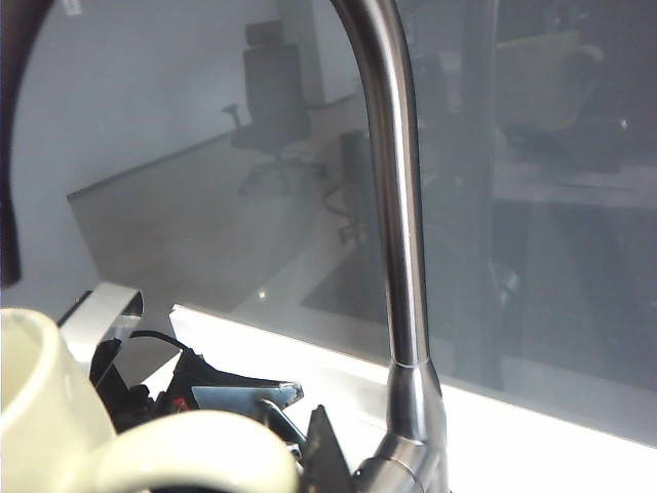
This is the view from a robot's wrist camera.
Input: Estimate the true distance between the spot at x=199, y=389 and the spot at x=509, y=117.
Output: It comes to 248 mm.
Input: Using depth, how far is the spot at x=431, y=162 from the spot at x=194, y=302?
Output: I'd say 349 mm.
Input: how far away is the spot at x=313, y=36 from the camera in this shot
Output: Depth: 317 mm.
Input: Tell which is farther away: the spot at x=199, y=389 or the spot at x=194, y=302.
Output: I think the spot at x=194, y=302.
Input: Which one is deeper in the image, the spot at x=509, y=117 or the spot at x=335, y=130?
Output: The spot at x=335, y=130, I'd say.
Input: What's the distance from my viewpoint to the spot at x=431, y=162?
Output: Maybe 310 mm.
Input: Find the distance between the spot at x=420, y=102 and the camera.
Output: The camera is 296 mm from the spot at x=420, y=102.
